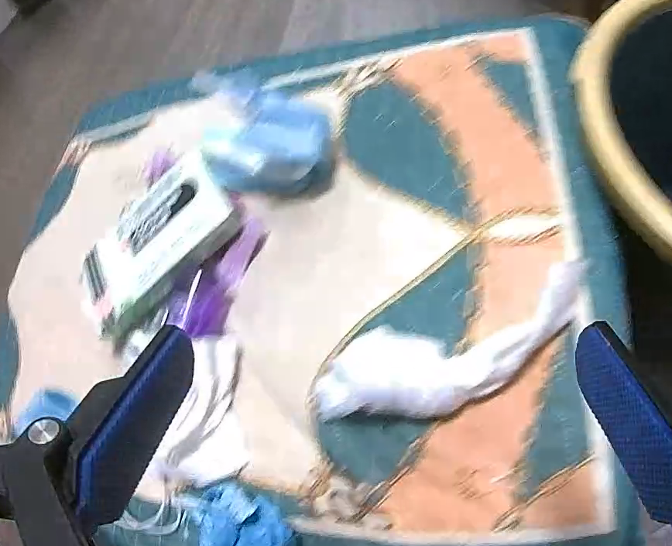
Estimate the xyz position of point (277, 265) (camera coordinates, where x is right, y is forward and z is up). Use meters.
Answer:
(-0.037, 0.304, 0.005)

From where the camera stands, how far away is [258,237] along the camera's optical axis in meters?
0.32

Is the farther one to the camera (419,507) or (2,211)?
(2,211)

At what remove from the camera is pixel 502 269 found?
0.804 feet

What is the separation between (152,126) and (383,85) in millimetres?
231

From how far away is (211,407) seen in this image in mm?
267

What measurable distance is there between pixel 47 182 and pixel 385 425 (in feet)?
3.25

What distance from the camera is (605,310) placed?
0.21 metres

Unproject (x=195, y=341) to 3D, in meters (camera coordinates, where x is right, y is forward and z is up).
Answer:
(-0.086, 0.284, -0.043)

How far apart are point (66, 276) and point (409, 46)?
353 mm

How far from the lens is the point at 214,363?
0.28 meters

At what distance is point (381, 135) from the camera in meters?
0.32

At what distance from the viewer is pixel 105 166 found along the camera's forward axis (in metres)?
0.42

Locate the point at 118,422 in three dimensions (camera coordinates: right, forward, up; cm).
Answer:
(-4.0, 7.9, -2.9)

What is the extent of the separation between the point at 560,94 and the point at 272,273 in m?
0.22

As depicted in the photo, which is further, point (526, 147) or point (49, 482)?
point (526, 147)

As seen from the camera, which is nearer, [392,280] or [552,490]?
[552,490]

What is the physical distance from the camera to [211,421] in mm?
265

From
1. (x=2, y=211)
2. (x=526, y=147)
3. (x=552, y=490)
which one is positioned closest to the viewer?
(x=552, y=490)

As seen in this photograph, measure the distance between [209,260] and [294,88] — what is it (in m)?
0.16

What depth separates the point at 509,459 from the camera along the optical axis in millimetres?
204

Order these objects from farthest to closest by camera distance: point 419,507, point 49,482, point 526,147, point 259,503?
1. point 526,147
2. point 259,503
3. point 419,507
4. point 49,482

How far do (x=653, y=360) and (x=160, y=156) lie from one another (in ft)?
1.56
